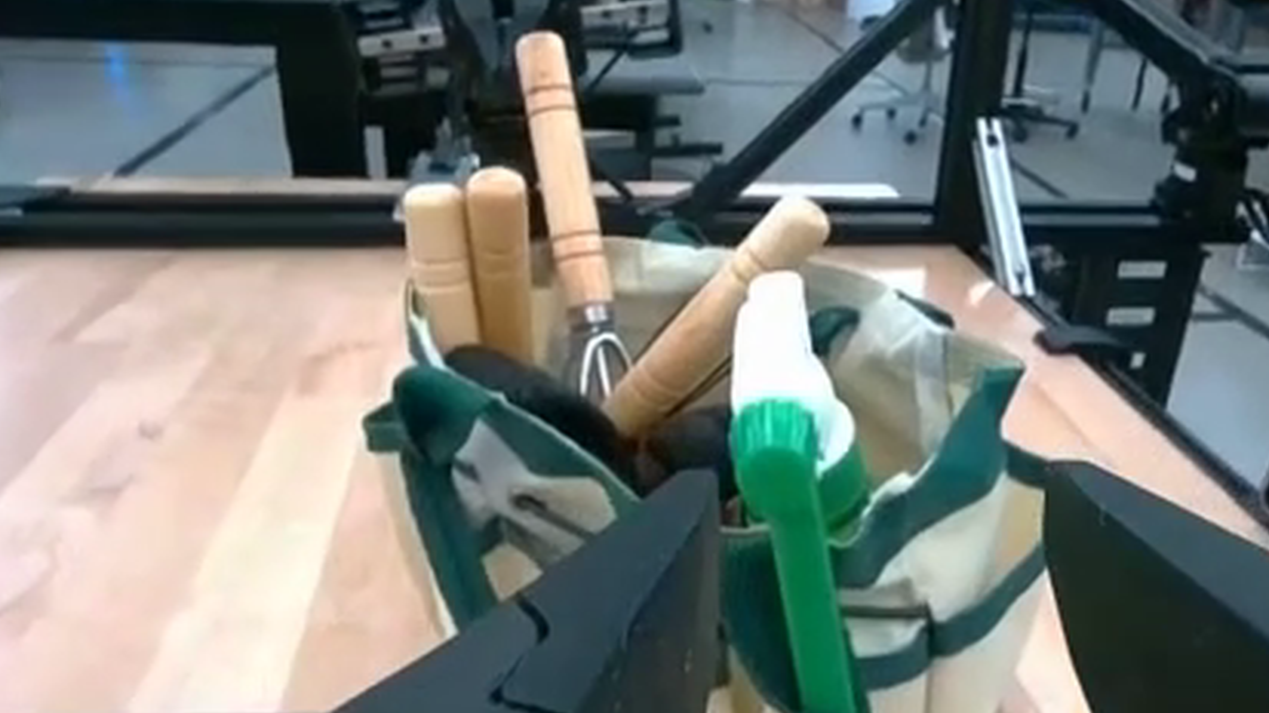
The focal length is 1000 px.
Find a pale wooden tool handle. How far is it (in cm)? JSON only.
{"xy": [689, 351], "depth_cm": 28.8}
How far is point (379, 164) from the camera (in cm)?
107.3
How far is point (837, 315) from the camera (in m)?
0.34
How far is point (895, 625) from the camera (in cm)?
23.1
